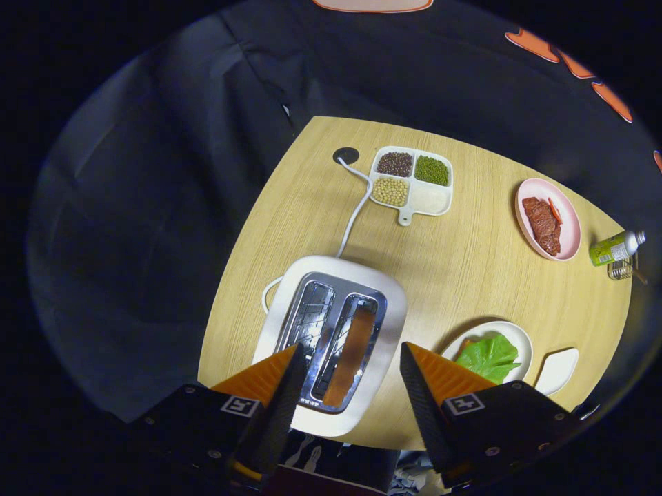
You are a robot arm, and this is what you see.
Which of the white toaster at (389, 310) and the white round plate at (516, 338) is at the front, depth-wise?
Should be the white toaster.
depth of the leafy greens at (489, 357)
I'd estimate 25.4 cm.
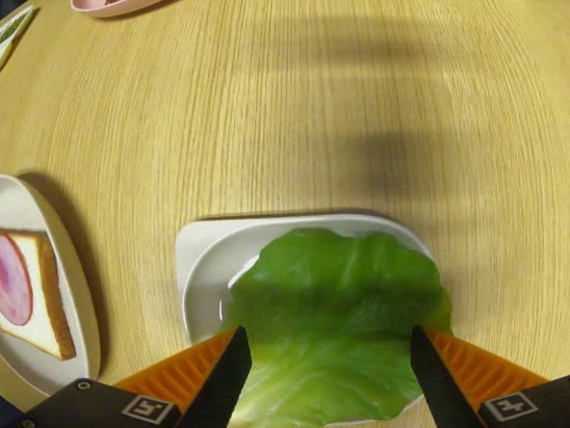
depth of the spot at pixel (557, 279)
I'd estimate 14.8 cm.
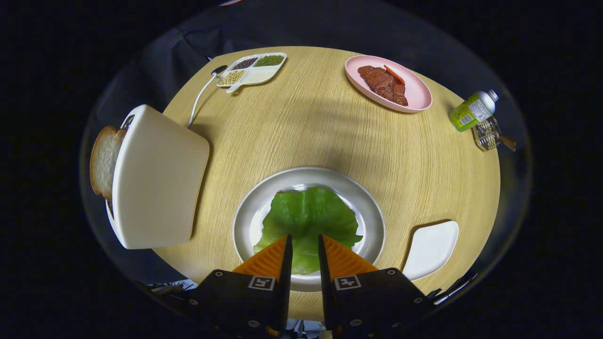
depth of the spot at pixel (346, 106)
I'd estimate 24.7 cm.
